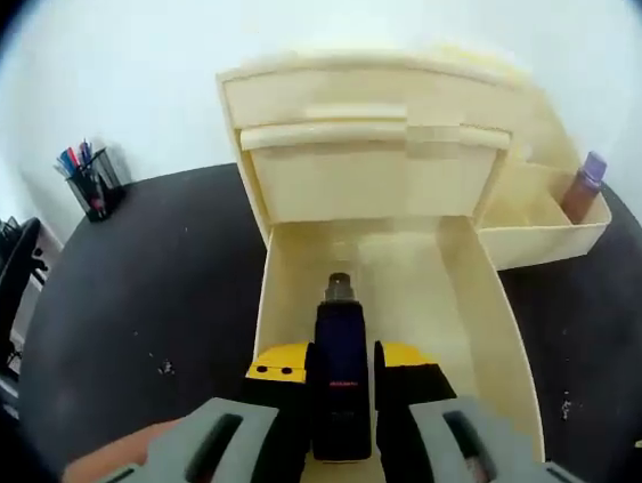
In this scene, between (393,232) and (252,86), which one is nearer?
(252,86)

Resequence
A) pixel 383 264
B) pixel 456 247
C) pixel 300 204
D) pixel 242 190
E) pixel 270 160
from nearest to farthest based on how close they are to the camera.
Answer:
pixel 270 160, pixel 300 204, pixel 456 247, pixel 383 264, pixel 242 190

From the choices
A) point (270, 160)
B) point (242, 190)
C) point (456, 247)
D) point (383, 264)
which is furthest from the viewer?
point (242, 190)

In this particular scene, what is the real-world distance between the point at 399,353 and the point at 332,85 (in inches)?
4.27

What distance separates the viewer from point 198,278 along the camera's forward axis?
0.192m

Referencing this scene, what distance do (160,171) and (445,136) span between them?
0.423 m

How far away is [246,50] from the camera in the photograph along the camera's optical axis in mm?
213

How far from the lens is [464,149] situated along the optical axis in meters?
0.093

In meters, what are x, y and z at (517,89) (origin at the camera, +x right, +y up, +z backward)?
(0.086, 0.067, -0.064)

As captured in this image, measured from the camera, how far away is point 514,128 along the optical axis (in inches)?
3.07

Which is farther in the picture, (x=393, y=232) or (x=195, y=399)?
(x=393, y=232)

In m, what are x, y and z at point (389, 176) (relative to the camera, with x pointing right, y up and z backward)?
(0.033, 0.031, -0.110)

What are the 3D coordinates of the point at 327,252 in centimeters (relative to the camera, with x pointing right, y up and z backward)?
(0.5, -0.9, -18.4)

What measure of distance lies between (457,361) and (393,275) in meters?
0.079

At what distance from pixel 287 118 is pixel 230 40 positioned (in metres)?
0.241

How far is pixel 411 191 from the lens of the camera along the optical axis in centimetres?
11.5

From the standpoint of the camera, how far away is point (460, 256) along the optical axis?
14.8 cm

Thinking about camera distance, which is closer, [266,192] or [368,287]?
[266,192]

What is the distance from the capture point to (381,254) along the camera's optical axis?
185 millimetres

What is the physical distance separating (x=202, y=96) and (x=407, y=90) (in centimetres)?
29.6

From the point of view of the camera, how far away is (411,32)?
0.186m

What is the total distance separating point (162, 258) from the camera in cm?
21.2

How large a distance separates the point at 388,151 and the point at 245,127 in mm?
63
